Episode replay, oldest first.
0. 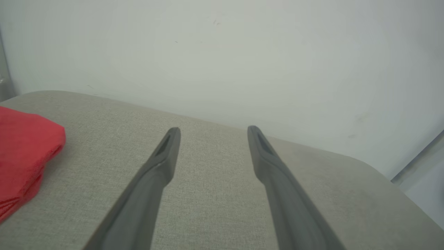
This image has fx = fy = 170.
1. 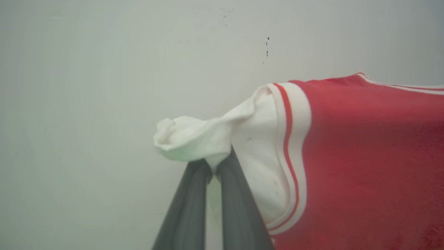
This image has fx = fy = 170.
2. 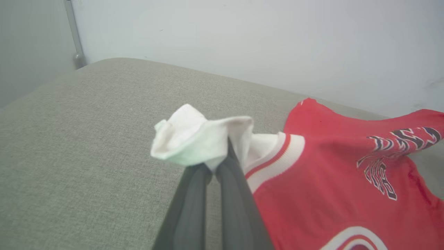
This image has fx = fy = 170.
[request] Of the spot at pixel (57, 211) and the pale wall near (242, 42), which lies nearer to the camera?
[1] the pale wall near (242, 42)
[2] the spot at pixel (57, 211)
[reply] 2
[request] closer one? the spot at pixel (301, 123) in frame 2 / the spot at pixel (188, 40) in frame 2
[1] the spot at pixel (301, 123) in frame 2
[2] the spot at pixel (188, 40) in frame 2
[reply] 1
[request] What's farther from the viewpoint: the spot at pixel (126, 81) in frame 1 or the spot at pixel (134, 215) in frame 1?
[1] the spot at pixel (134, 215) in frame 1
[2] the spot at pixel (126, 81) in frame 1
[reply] 1
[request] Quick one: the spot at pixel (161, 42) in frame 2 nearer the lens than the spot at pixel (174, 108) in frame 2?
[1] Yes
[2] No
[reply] 2
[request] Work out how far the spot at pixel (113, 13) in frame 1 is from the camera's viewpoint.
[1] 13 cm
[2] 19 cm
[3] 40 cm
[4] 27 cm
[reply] 4
